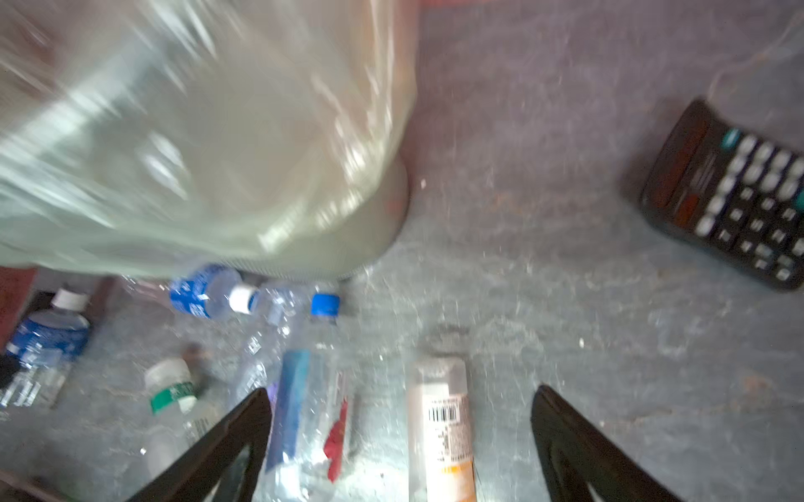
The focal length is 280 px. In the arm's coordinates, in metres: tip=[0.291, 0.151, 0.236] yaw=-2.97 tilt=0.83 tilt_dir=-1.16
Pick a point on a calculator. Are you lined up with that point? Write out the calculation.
Calculator: pixel (721, 194)
Where the gripper would land, going straight down: (449, 372)
Error right in the picture ≈ 0.253 m
Error up in the picture ≈ 0.145 m
Picture right, in the arm's axes = (cos(yaw), sin(yaw)) = (cos(-2.97), sin(-2.97)) = (-0.985, -0.171)
Picture up, in the arm's axes = (-sin(yaw), cos(yaw)) = (0.171, -0.985)
Move = error right · picture right + error up · picture up = 0.253 · (-0.985, -0.171) + 0.145 · (0.171, -0.985) = (-0.224, -0.186) m
Target = tip + move = (0.291, 0.151) + (-0.224, -0.186) = (0.067, -0.035) m
Length of the move = √((-0.224)² + (-0.186)²) = 0.291 m
Lined up (within 0.02 m)? 0.291 ≥ 0.02, so no
